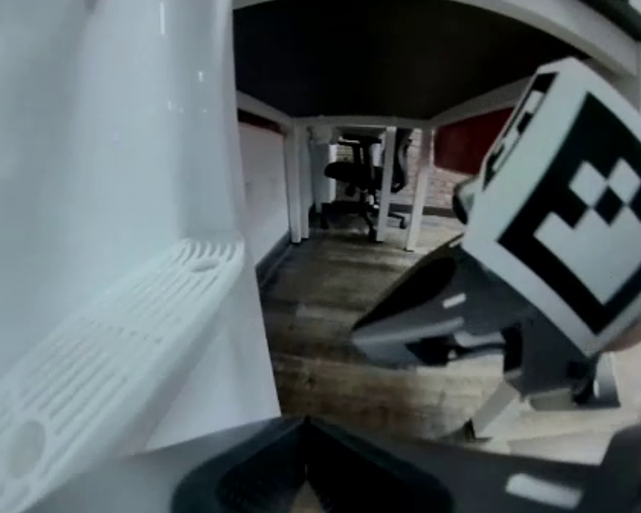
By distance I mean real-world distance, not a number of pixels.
**Question:** Give an estimate of the distance between point (286, 187) and point (464, 203).
**Answer:** 134.0 cm

**Question:** Tell which is farther away: point (324, 361) or point (464, 203).
**Answer:** point (324, 361)

**Question:** I'd like the distance from the camera to point (286, 187).
**Answer:** 136.7 cm

**Question:** Now determine: point (130, 214) or point (287, 382), which is farther from the camera?
**Answer:** point (287, 382)

**Question:** Please give distance of point (119, 212) from point (324, 361).
**Answer:** 62.1 cm

**Question:** 20 cm — is point (412, 315) closer than that to the camera? Yes or no?
**Answer:** yes

